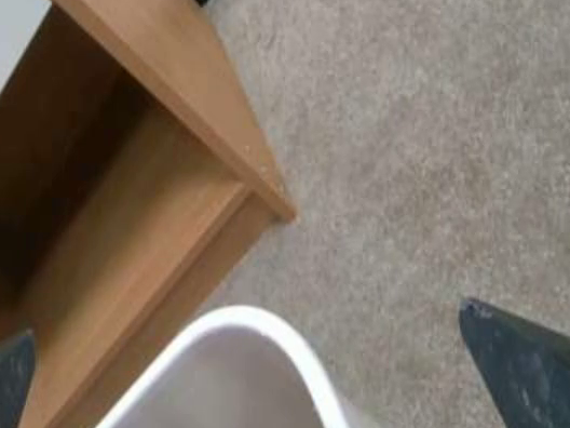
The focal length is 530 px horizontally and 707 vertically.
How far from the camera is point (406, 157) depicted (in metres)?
0.51

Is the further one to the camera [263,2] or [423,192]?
[263,2]

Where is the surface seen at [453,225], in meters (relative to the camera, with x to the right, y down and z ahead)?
(0.140, 0.008, 0.465)

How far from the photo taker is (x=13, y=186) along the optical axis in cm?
75.1

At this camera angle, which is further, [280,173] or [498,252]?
[280,173]

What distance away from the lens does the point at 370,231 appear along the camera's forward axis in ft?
1.67

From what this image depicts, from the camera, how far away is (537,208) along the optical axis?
432 millimetres

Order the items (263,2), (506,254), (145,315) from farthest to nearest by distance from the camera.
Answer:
(263,2) > (145,315) > (506,254)

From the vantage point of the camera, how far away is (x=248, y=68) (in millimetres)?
688

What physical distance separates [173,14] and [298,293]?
27.3 cm

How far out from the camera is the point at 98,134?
2.400 feet

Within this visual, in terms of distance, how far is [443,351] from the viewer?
1.411ft

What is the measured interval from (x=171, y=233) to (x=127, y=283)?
0.07 meters

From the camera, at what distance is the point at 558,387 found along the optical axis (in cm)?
9.9

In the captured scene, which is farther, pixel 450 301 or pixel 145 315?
pixel 145 315

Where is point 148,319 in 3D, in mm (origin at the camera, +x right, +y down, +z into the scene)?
(-156, 90, 586)

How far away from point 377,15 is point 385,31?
0.02 meters

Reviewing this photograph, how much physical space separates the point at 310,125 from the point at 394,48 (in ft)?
0.34

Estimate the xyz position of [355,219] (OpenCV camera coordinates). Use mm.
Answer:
(67, 5, 521)

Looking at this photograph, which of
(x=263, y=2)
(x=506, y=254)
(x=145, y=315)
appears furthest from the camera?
(x=263, y=2)

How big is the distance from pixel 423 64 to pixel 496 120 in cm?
9.0

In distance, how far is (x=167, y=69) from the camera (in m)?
0.46

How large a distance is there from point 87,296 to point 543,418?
23.57 inches
